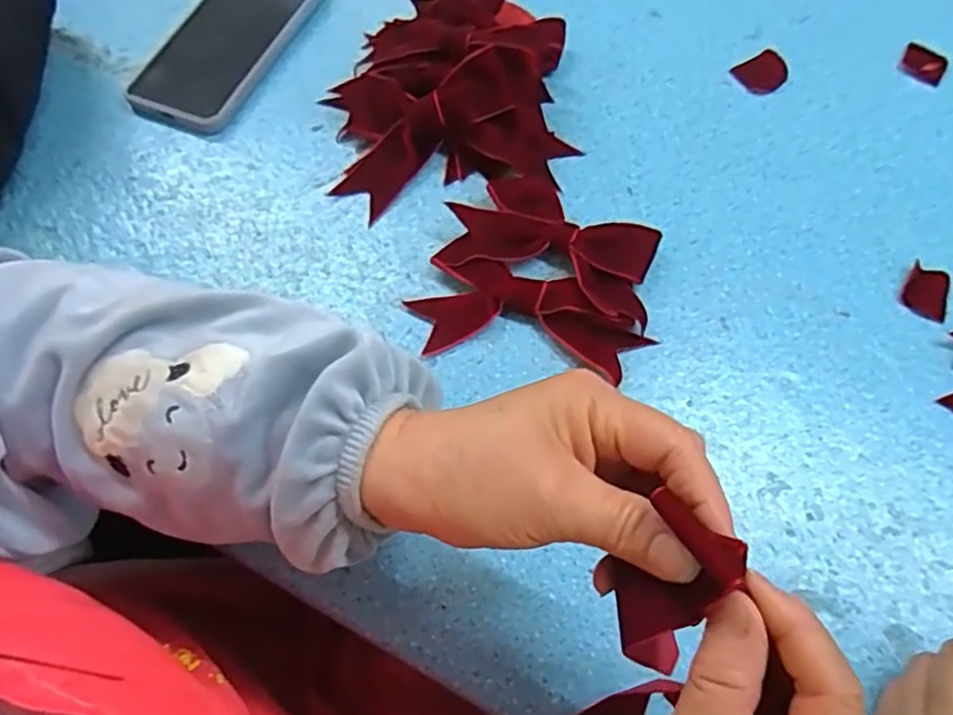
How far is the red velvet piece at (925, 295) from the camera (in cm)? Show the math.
Edges: (900, 287), (947, 306)
Actual size ~ 3.2 cm
Size in pixels = sqrt((947 - 900)**2 + (306 - 287)**2) = 51 px
Focal length ~ 680 px
Depth = focal length * actual size / size in pixels = 680 * 3.2 / 51 = 42.7 cm
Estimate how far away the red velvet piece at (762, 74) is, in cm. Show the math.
Edges: (740, 85), (785, 61)
Actual size ~ 3.8 cm
Size in pixels = sqrt((785 - 740)**2 + (85 - 61)**2) = 51 px
Depth = focal length * actual size / size in pixels = 680 * 3.8 / 51 = 50.7 cm
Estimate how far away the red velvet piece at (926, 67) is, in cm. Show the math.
Edges: (902, 54), (944, 75)
Actual size ~ 3.5 cm
Size in pixels = sqrt((944 - 902)**2 + (75 - 54)**2) = 47 px
Depth = focal length * actual size / size in pixels = 680 * 3.5 / 47 = 50.6 cm
